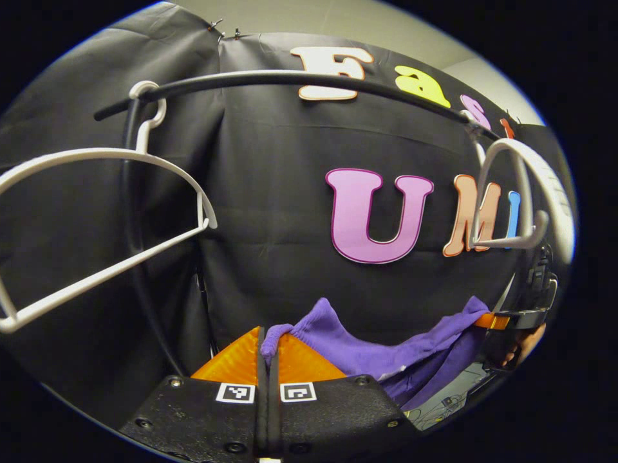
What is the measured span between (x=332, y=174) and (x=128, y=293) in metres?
0.548

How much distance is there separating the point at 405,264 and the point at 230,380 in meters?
0.597

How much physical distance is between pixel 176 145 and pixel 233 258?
347 millimetres

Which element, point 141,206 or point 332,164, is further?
point 332,164

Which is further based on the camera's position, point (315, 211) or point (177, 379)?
point (315, 211)

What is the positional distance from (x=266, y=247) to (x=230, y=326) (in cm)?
32.0

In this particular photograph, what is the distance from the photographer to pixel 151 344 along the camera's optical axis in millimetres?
283

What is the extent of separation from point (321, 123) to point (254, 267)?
1.571ft

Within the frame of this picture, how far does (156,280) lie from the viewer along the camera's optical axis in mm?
315

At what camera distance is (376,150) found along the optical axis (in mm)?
507

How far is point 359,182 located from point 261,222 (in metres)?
0.280

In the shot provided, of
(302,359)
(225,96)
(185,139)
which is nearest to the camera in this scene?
(302,359)

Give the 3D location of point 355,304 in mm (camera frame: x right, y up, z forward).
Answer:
(147, -245, 576)

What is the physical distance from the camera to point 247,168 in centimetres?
47.3

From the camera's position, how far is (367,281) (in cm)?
56.6

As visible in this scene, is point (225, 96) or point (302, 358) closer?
point (302, 358)

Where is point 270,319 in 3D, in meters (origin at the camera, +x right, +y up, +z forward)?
(-0.104, -0.297, 0.552)

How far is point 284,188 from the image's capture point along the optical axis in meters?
0.505

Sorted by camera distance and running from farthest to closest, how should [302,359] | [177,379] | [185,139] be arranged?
[185,139], [302,359], [177,379]

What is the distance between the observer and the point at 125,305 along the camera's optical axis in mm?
236

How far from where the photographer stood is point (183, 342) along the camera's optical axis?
400mm

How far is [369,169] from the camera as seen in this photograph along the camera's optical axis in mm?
517

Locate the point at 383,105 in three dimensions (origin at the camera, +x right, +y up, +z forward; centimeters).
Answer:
(24.8, 42.0, 47.9)
